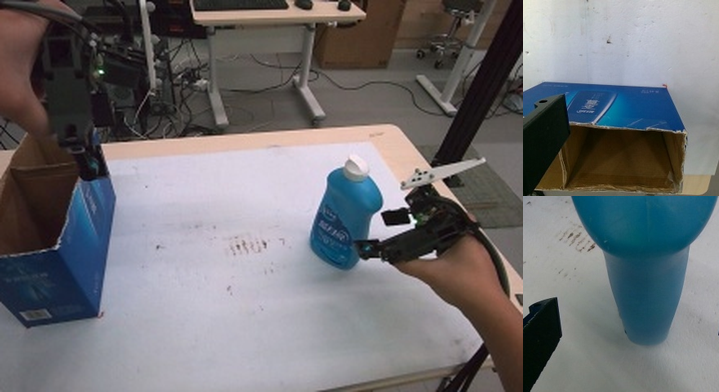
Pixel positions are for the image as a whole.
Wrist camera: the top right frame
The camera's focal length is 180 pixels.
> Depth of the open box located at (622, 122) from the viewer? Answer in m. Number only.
0.208
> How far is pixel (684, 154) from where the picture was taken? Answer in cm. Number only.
20.5
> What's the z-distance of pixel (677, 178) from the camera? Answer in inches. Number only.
9.2
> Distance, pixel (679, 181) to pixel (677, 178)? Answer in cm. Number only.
0.9
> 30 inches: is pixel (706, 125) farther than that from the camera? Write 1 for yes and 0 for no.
0
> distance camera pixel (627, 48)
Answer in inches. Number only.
12.9
